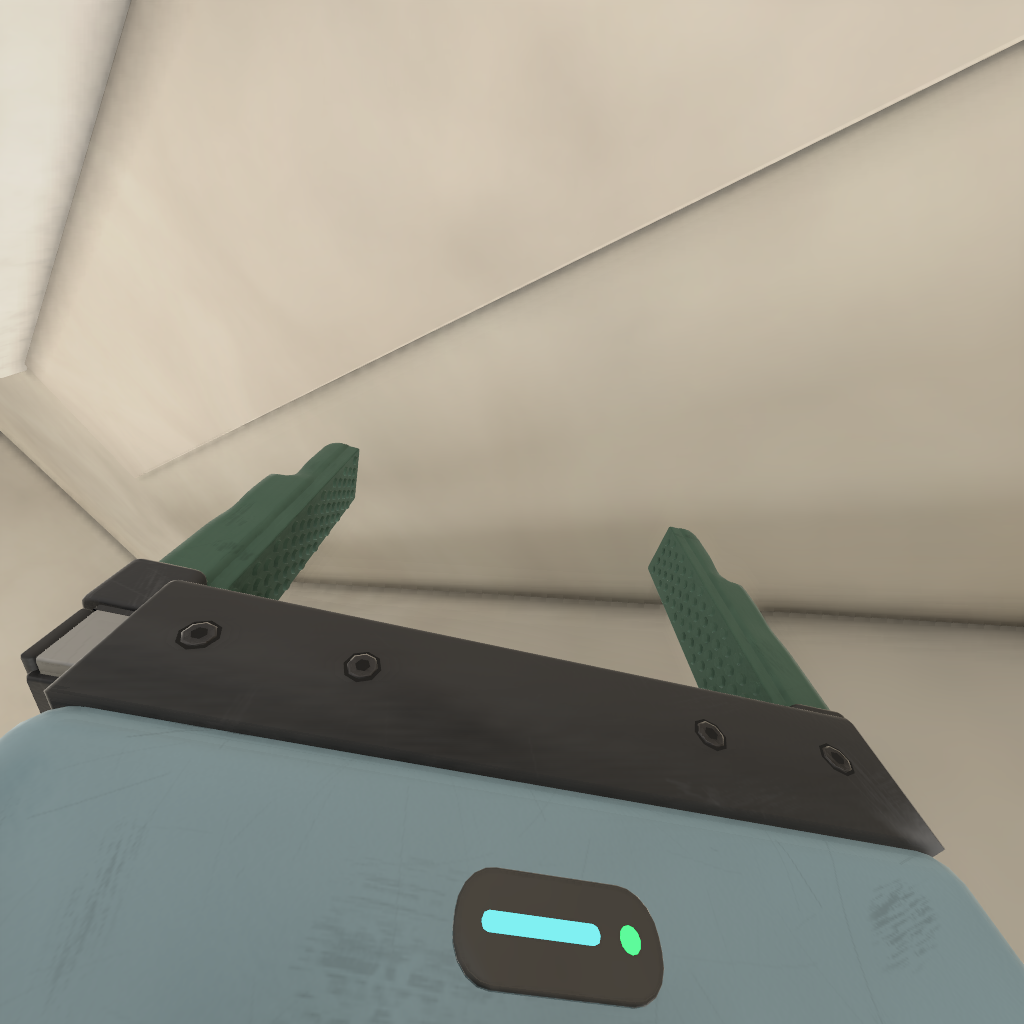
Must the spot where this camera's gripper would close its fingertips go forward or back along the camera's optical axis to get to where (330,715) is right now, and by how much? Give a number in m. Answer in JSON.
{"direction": "back", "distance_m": 0.103}

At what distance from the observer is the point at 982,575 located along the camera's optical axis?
0.322m

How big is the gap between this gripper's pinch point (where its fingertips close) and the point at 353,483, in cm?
5.5

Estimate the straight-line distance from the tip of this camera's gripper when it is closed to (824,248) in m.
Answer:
0.263

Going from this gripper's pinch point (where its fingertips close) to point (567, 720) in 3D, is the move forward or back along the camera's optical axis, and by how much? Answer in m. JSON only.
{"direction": "back", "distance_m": 0.095}

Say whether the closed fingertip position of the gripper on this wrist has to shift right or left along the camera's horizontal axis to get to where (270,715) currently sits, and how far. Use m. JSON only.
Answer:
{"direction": "left", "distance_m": 0.028}

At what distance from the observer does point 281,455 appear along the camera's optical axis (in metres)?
0.707

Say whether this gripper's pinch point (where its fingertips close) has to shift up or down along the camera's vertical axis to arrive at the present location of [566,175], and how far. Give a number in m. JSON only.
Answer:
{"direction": "up", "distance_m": 0.223}

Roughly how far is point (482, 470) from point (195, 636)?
0.456 m

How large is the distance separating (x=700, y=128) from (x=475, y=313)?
205 millimetres

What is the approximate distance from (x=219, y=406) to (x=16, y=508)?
1.649m

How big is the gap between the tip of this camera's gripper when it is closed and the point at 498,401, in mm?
302

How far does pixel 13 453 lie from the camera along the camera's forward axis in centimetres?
158.7

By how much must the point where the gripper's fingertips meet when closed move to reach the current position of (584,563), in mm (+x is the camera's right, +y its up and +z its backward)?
(88, -63, -369)

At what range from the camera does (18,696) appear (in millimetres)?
1554

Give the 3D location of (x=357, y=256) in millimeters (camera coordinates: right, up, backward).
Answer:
(-143, 237, -394)

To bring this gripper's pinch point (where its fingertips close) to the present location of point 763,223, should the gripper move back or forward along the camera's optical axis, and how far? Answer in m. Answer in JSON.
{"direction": "forward", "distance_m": 0.106}

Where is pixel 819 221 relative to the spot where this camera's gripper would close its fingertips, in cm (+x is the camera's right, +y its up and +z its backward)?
(17.8, 16.9, -9.5)

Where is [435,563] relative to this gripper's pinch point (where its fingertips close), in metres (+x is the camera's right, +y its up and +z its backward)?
(-0.124, -0.083, -0.535)

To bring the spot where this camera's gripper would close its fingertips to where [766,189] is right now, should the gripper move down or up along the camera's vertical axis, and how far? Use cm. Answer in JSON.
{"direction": "up", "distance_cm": 18.9}
